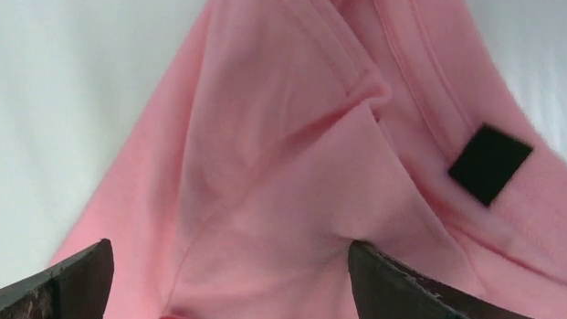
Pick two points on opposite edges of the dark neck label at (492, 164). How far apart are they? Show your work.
Actual size ≈ 1.6 cm
Edge pixels: (467, 144), (509, 177)
Size in the image = sqrt((509 - 467)^2 + (177 - 144)^2) = 53 px
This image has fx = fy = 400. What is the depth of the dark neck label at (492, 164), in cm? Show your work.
Depth = focal length * actual size / size in the image = 400 * 1.6 / 53 = 12.1 cm
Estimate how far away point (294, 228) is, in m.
0.147
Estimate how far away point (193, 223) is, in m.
0.163
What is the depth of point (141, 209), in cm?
17.8
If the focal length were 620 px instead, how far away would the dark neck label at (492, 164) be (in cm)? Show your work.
Depth = focal length * actual size / size in the image = 620 * 1.6 / 53 = 18.7 cm
